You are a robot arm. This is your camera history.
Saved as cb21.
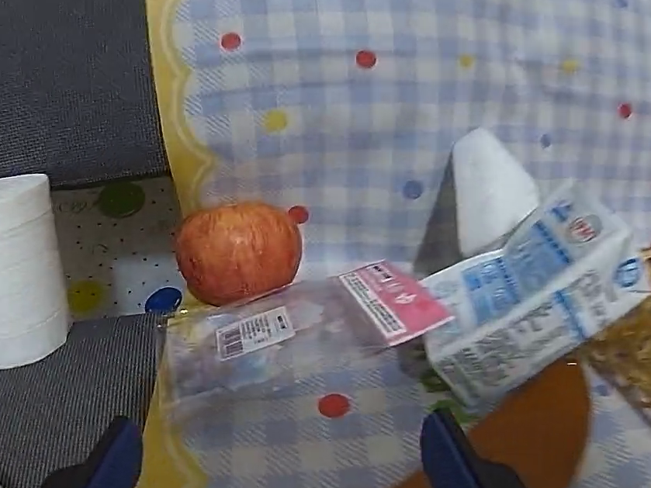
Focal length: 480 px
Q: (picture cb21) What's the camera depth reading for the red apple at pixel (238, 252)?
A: The camera is 28.8 centimeters from the red apple at pixel (238, 252).
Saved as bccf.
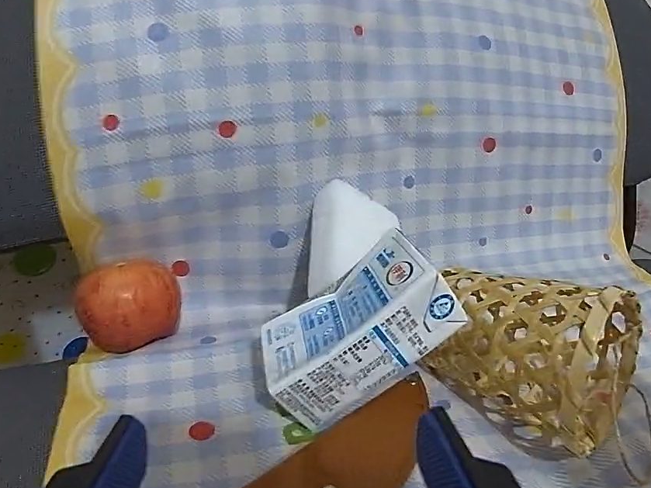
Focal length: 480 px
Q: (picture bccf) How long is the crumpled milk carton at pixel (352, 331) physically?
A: Roughly 10.7 centimeters.
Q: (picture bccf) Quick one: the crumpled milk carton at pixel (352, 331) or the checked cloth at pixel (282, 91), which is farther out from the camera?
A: Farther: the checked cloth
